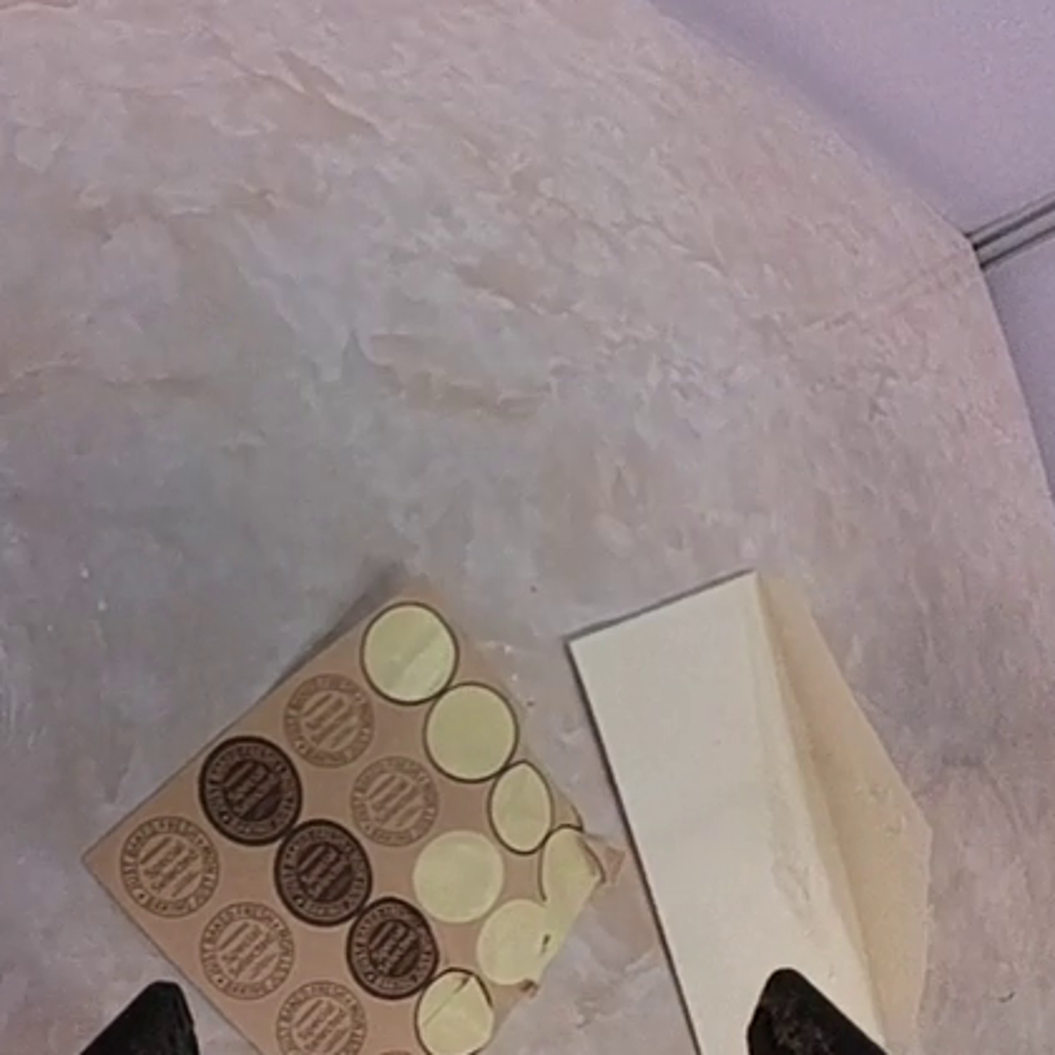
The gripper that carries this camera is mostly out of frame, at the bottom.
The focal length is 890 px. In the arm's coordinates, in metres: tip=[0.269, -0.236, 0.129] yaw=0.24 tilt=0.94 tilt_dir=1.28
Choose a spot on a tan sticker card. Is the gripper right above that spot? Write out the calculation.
Tan sticker card: at (367, 872)
Spot straight below the gripper: (178, 940)
Gap right in the image ≈ 0.052 m
Gap up in the image ≈ 0.017 m
Image right, in the arm's axes = (cos(yaw), sin(yaw)) = (cos(0.24), sin(0.24)) = (0.971, 0.238)
Image up, in the arm's axes = (-sin(yaw), cos(yaw)) = (-0.238, 0.971)
Move = gap right · image right + gap up · image up = 0.052 · (0.971, 0.238) + 0.017 · (-0.238, 0.971) = (0.046, 0.029) m
New position = tip + move = (0.269, -0.236) + (0.046, 0.029) = (0.315, -0.207) m
Length of the move = √(0.046² + 0.029²) = 0.054 m
Lined up (within 0.02 m)? 0.054 ≥ 0.02, so no
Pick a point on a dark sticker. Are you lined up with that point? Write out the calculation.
Dark sticker: at (249, 784)
Spot straight below the gripper: (178, 940)
Gap right in the image ≈ 0.019 m
Gap up in the image ≈ 0.039 m
Image right, in the arm's axes = (cos(yaw), sin(yaw)) = (cos(0.24), sin(0.24)) = (0.971, 0.238)
Image up, in the arm's axes = (-sin(yaw), cos(yaw)) = (-0.238, 0.971)
Move = gap right · image right + gap up · image up = 0.019 · (0.971, 0.238) + 0.039 · (-0.238, 0.971) = (0.009, 0.042) m
New position = tip + move = (0.269, -0.236) + (0.009, 0.042) = (0.278, -0.194) m
Length of the move = √(0.009² + 0.042²) = 0.043 m
Lined up (within 0.02 m)? 0.043 ≥ 0.02, so no
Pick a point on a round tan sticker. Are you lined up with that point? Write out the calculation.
Round tan sticker: at (322, 1016)
Spot straight below the gripper: (178, 940)
Gap right in the image ≈ 0.038 m
Gap up in the image ≈ -0.021 m
Image right, in the arm's axes = (cos(yaw), sin(yaw)) = (cos(0.24), sin(0.24)) = (0.971, 0.238)
Image up, in the arm's axes = (-sin(yaw), cos(yaw)) = (-0.238, 0.971)
Move = gap right · image right + gap up · image up = 0.038 · (0.971, 0.238) + (-0.021) · (-0.238, 0.971) = (0.042, -0.011) m
New position = tip + move = (0.269, -0.236) + (0.042, -0.011) = (0.311, -0.247) m
Length of the move = √(0.042² + (-0.011)²) = 0.043 m
Lined up (within 0.02 m)? 0.043 ≥ 0.02, so no
